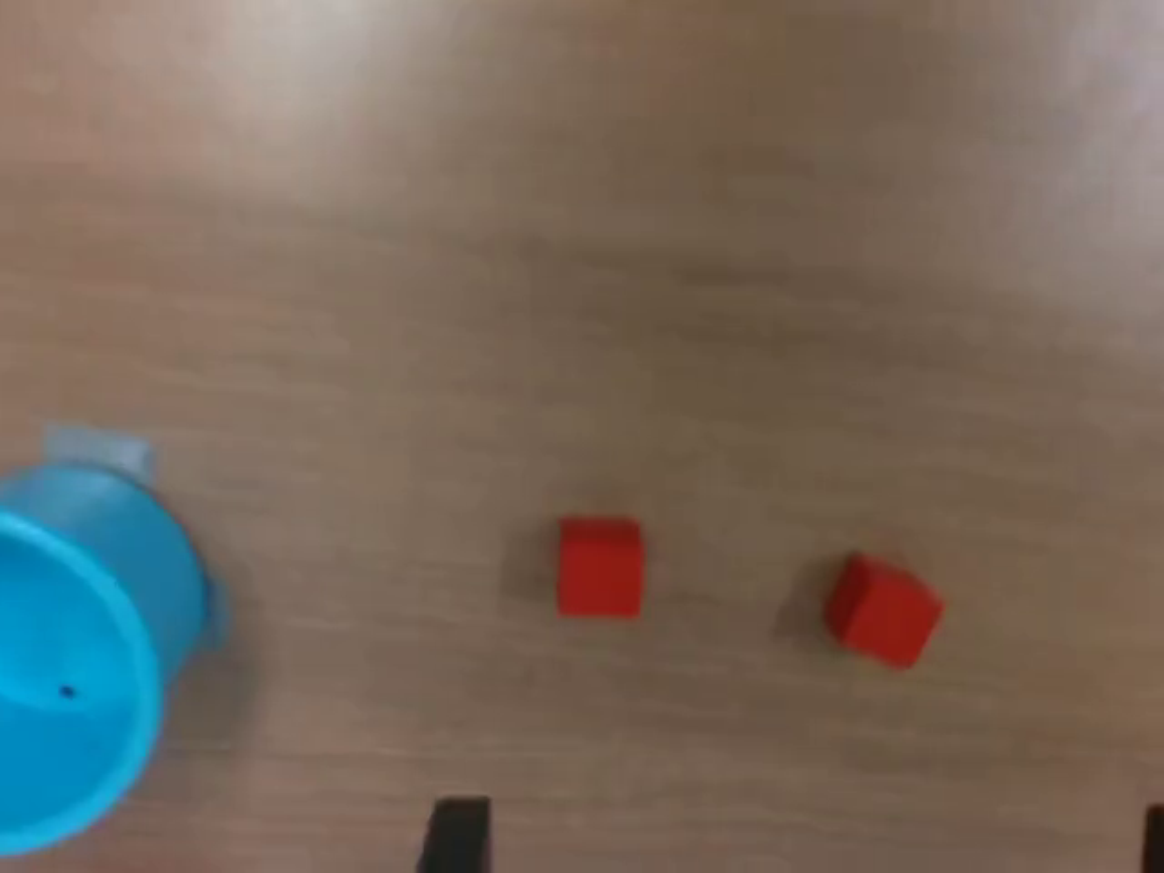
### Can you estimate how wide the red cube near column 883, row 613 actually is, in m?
0.033m.

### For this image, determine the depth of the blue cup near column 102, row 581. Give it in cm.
28.5cm.

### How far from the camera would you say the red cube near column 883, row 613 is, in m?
0.351m.

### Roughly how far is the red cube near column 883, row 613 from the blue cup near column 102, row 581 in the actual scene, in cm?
22.7cm.

